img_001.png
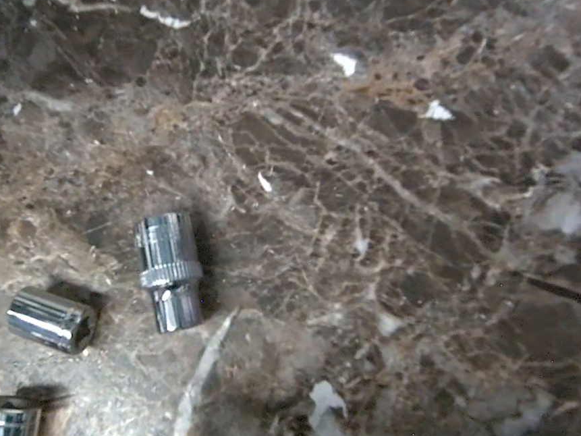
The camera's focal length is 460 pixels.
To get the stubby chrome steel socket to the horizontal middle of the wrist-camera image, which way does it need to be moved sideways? right
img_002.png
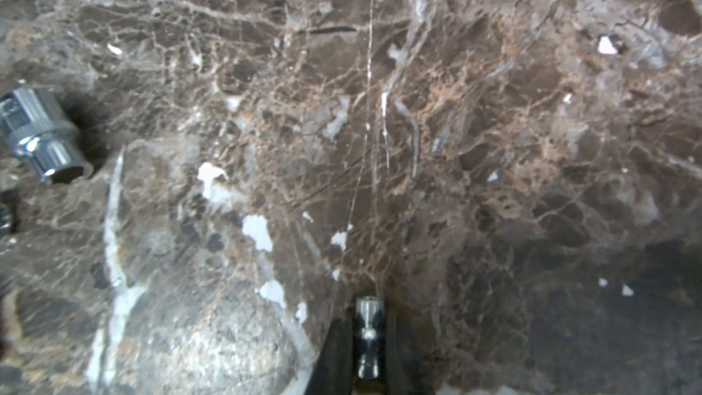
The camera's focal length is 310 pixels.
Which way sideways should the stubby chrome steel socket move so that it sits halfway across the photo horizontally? right
